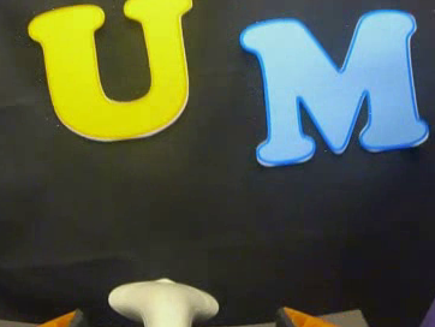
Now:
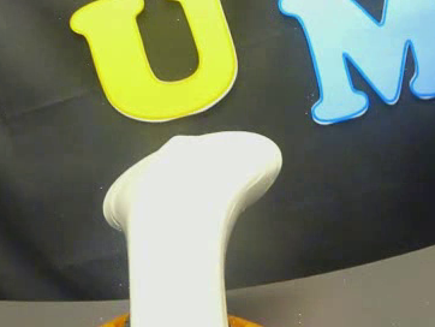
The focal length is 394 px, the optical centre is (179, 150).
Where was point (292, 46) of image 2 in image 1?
[247, 82]
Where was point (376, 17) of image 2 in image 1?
[338, 63]
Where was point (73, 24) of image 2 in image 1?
[32, 30]
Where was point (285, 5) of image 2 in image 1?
[247, 39]
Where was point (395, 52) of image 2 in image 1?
[351, 101]
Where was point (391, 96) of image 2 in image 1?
[338, 145]
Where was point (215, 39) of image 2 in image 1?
[170, 65]
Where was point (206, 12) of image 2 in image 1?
[165, 36]
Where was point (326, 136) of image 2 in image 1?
[268, 178]
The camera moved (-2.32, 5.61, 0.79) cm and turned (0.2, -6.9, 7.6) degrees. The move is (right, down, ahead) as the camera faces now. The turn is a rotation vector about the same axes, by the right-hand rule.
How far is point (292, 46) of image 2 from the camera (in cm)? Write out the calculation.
In image 1: (247, 82)
Lens distortion: too large to triangulate
Estimated depth ≈ 69.9 cm
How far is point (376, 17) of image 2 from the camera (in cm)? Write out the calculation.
In image 1: (338, 63)
Lens distortion: too large to triangulate
Estimated depth ≈ 65.0 cm
